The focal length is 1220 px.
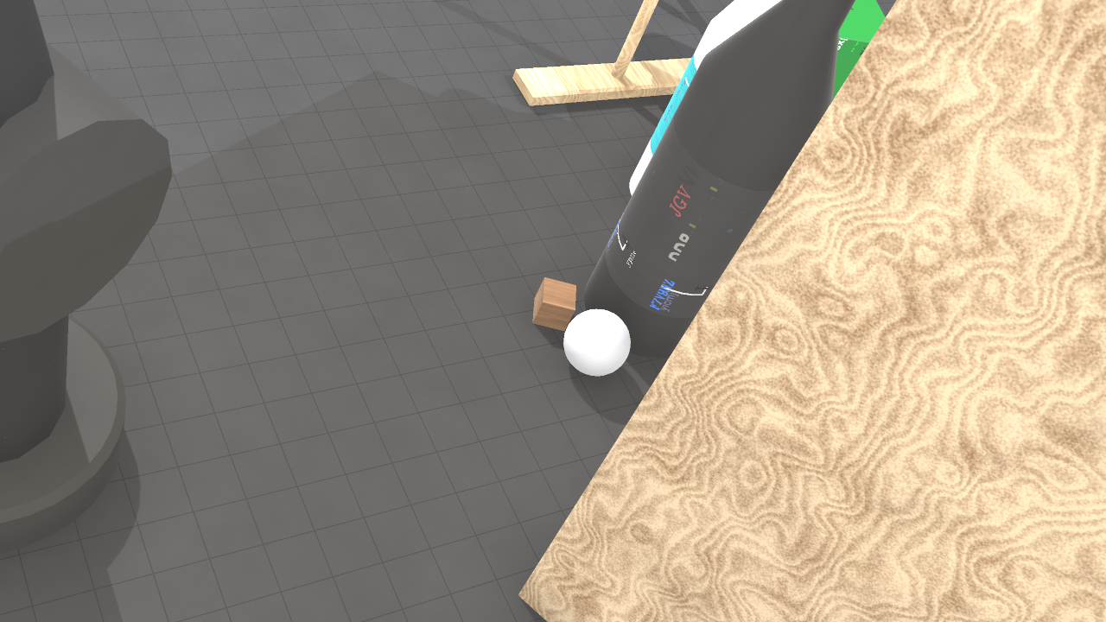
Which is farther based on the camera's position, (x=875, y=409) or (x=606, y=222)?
(x=606, y=222)

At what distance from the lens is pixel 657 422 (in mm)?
499

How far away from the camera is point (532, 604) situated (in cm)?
62.0

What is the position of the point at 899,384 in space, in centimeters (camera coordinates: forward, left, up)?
(41.8, -11.9, -2.5)

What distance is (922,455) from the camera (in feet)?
1.400

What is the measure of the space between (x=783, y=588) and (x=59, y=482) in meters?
0.321

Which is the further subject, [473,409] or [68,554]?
[473,409]

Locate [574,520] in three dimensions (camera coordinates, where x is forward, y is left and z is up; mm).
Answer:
(565, -10, -97)

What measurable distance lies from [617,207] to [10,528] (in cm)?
44.5

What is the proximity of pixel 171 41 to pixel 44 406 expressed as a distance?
345 millimetres

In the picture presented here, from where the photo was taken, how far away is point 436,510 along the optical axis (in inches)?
25.23

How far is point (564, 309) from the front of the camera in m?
0.735

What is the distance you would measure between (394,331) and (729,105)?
23.2cm

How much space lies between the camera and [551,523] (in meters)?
0.658

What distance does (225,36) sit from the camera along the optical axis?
822mm

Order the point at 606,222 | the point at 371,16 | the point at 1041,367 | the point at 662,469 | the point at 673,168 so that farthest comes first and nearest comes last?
the point at 371,16
the point at 606,222
the point at 673,168
the point at 662,469
the point at 1041,367

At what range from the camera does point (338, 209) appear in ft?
2.476

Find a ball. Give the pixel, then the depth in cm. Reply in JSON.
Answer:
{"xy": [596, 342], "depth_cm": 70.5}
